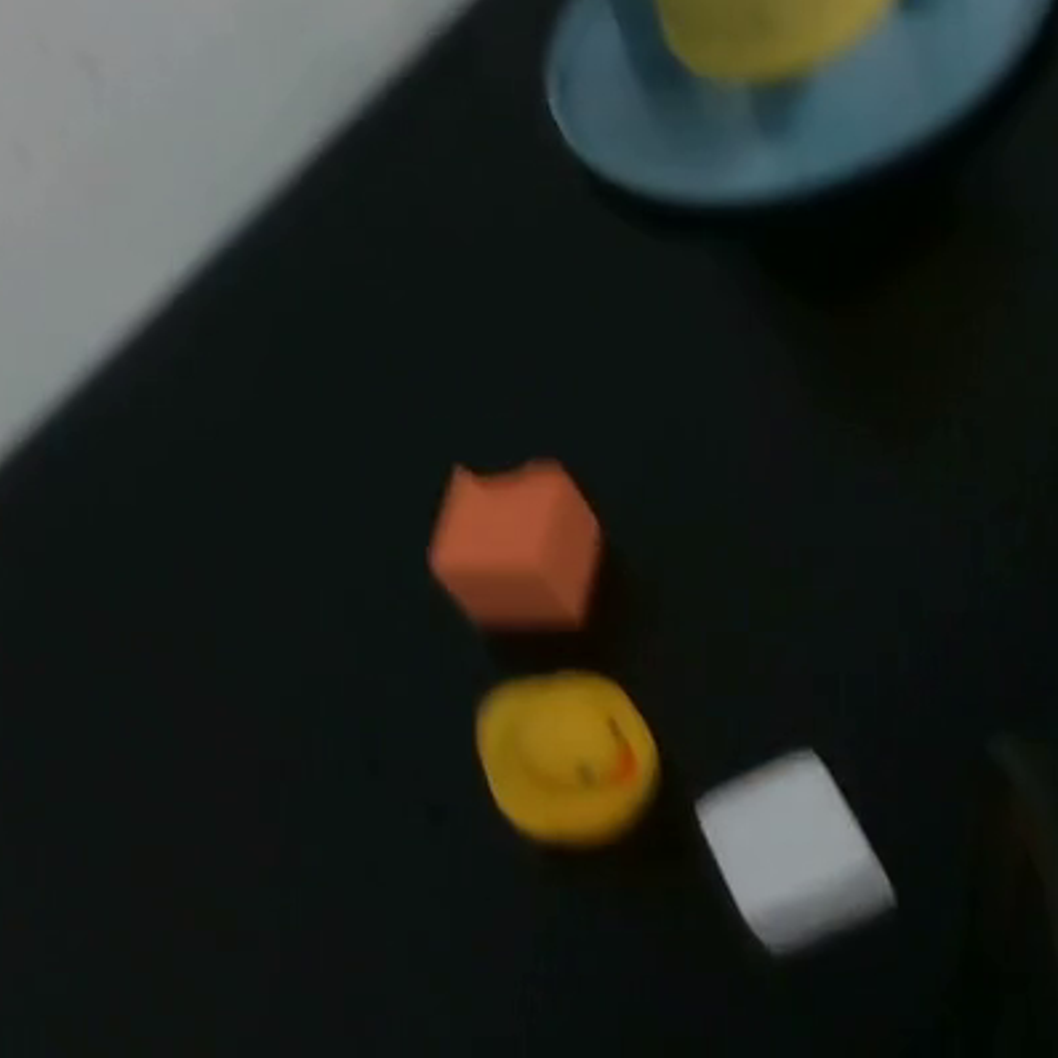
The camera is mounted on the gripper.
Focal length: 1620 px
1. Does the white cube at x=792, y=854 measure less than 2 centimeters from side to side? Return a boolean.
false
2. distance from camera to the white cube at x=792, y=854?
~41.1 centimeters
